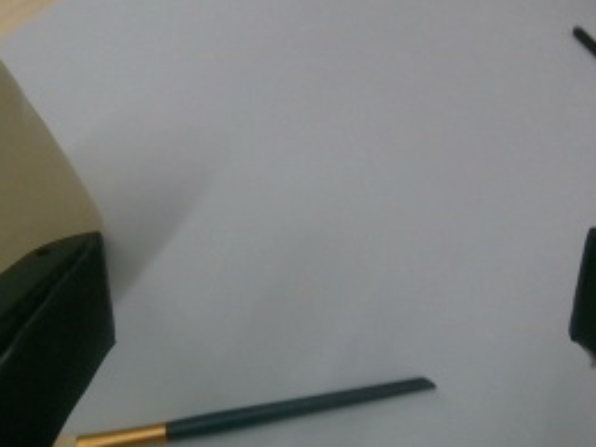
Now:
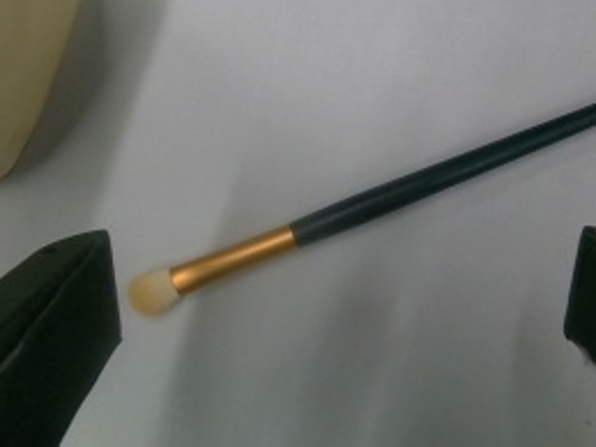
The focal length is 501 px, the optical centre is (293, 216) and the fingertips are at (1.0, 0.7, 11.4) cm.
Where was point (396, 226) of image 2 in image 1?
[250, 438]
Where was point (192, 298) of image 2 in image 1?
out of view
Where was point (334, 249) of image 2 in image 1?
out of view
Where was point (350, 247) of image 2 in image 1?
out of view
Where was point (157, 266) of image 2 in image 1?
[71, 432]
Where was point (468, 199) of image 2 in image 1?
[298, 431]
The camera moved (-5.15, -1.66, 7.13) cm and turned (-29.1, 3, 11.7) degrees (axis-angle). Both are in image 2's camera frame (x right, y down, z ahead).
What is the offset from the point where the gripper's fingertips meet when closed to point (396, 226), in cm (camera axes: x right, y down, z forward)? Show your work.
In image 1: (250, 438)
Lens distortion: small
Corrected for the turn = (250, 438) rotated by (29.1, -3, -11.7) degrees = (245, 179)
Parallax in x = 245 - 396 = -151 px
Pixels from centre = 245 - 293 = -48 px
Depth = (focal length × move right - pixels from centre × move ahead) / parallax = (501 × (-5.15) - (-48) × 7.13) / (-151) = (-2580.15 - (-342.24)) / (-151) = -2237.91 / (-151) = 14.8 cm
Right of the camera = (x - centre x) × depth / focal length = (396 - 293) × 14.8 / 501 = 3.0 cm
Down from the camera = (y - centre y) × depth / focal length = (226 - 216) × 14.8 / 501 = 0.3 cm
Offset = (right, down, depth) - fingertips = (3.0, 0.3, 14.8) - (1.0, 0.7, 11.4) = (2.0, -0.4, 3.4) cm
Between the fingers? no
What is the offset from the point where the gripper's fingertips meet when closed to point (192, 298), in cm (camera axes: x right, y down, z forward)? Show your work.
In image 1: out of view, so can't triangulate
Depth by eye ≈ 14.3 cm
Right of the camera = (x - centre x) × depth / focal length = (192 - 293) × 14.3 / 501 = -2.9 cm
Down from the camera = (y - centre y) × depth / focal length = (298 - 216) × 14.3 / 501 = 2.3 cm
Offset = (right, down, depth) - fingertips = (-2.9, 2.3, 14.3) - (1.0, 0.7, 11.4) = (-3.9, 1.6, 2.9) cm
Between the fingers? no
